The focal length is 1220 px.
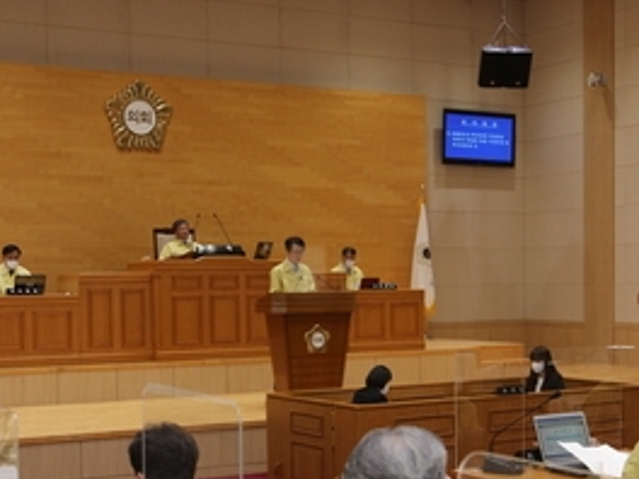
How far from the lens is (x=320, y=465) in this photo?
306 inches

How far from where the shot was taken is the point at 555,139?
1534cm

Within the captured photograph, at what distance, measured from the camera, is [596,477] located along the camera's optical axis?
4468mm

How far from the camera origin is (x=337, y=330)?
29.2 ft

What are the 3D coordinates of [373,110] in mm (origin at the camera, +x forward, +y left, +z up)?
(14544, -639, 1514)

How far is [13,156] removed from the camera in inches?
487

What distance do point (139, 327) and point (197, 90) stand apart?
3275 mm

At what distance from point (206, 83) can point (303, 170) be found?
1487mm

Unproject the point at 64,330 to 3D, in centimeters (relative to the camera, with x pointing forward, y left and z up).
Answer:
(1078, 226, -80)

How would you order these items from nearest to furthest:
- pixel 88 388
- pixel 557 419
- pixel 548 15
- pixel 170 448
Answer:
pixel 170 448 < pixel 557 419 < pixel 88 388 < pixel 548 15

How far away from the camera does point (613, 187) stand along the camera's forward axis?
47.6 ft

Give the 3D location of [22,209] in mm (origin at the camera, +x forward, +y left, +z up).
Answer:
(12395, 2996, 301)

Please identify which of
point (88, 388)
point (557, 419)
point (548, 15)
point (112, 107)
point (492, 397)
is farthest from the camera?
point (548, 15)

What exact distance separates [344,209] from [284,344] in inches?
224

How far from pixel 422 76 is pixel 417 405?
7855 millimetres

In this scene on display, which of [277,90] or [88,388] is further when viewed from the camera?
[277,90]

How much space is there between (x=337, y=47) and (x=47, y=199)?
4014 mm

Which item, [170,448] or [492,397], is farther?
[492,397]

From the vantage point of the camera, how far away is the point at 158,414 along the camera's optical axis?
383 centimetres

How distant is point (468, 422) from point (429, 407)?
268 millimetres

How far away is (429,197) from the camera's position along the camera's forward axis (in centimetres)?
1496

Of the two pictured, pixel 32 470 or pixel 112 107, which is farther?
pixel 112 107

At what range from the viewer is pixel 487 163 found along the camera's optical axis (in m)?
15.4
